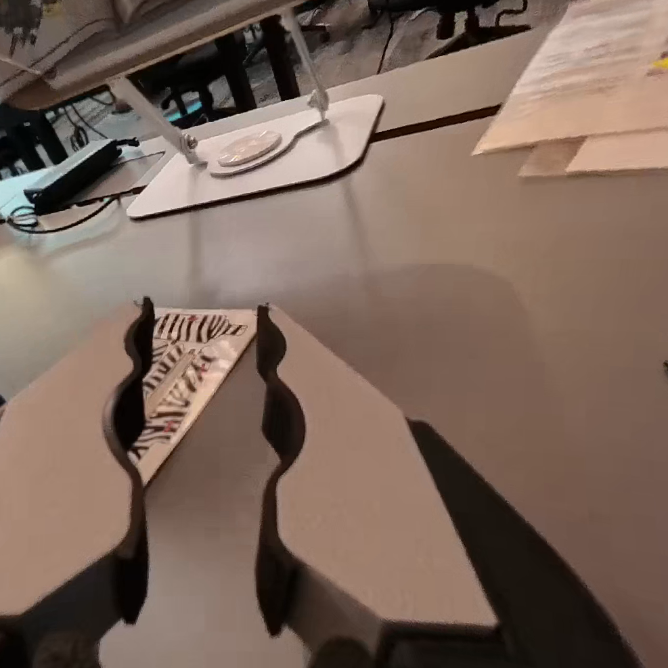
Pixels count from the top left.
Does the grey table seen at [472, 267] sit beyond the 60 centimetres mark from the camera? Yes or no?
No.

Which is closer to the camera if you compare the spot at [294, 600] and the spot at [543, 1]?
The spot at [294, 600].

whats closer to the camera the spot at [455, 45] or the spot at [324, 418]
The spot at [324, 418].

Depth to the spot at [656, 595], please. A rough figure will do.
17 centimetres.

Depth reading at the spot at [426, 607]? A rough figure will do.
7 centimetres.

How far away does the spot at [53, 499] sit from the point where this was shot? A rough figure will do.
7 centimetres.

